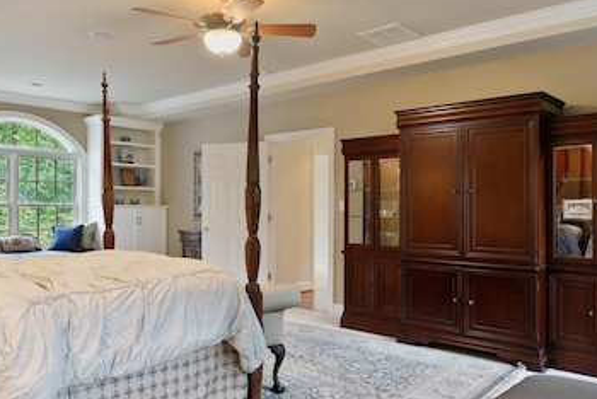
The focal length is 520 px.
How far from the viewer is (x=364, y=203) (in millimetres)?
5335

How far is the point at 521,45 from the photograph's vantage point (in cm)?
441

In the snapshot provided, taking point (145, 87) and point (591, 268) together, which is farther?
point (145, 87)

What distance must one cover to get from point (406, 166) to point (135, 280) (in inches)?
117

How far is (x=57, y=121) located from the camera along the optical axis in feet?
23.4

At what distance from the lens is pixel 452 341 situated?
4.41 m

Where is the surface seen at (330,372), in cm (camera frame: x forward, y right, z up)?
(375, 22, -125)

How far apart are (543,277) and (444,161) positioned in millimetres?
1190

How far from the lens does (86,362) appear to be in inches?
82.0

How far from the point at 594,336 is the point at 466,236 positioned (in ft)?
3.72

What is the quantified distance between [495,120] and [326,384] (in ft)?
7.89

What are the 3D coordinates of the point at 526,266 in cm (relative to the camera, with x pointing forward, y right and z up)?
(407, 171, -52)

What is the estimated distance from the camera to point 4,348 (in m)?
1.85

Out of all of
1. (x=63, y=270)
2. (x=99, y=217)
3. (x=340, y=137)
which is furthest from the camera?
(x=99, y=217)

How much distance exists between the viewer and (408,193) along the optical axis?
4.72m

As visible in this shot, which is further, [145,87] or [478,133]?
[145,87]

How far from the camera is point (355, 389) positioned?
341 centimetres

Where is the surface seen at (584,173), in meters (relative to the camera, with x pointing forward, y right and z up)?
(4.04, 2.10, 0.19)

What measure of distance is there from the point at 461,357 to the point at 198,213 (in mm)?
4421

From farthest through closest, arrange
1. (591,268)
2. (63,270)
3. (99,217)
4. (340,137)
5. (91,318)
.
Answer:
(99,217) → (340,137) → (591,268) → (63,270) → (91,318)

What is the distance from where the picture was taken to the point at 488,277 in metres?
4.27

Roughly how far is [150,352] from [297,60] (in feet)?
12.4

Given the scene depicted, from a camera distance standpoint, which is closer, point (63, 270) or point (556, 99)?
point (63, 270)
